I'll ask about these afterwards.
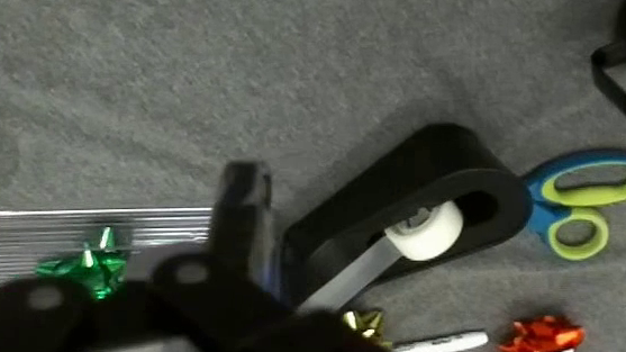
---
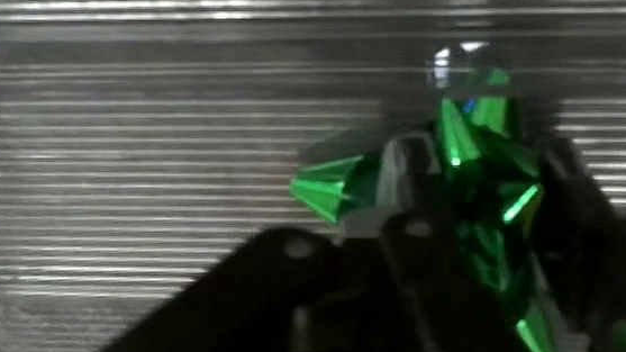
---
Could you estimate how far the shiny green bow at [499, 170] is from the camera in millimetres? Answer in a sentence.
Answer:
From where the picture was taken, the shiny green bow at [499, 170] is about 159 millimetres away.
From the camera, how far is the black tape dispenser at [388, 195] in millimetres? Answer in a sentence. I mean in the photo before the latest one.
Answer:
The black tape dispenser at [388, 195] appears at a camera distance of 474 millimetres.
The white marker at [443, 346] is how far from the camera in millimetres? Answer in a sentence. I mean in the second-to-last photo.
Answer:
The distance between the lens and the white marker at [443, 346] is 608 millimetres.
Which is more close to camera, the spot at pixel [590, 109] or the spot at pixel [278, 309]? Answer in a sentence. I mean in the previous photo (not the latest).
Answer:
Of the spot at pixel [590, 109] and the spot at pixel [278, 309], nearest the camera position is the spot at pixel [278, 309].
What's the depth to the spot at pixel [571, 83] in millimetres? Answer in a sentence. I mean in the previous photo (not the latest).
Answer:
Measured from the camera, the spot at pixel [571, 83] is 500 millimetres away.
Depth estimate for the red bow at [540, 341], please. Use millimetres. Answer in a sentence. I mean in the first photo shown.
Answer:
The red bow at [540, 341] lies at roughly 610 millimetres from the camera.
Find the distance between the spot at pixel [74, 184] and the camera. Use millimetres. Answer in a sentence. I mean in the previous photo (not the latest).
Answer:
The distance from the camera to the spot at pixel [74, 184] is 487 millimetres.
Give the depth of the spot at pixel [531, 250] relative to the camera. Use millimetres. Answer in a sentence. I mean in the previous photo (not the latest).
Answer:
The distance between the camera and the spot at pixel [531, 250] comes out to 574 millimetres.
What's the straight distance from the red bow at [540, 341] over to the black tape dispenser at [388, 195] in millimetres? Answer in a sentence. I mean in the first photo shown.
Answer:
Measured point to point, the red bow at [540, 341] and the black tape dispenser at [388, 195] are 213 millimetres apart.
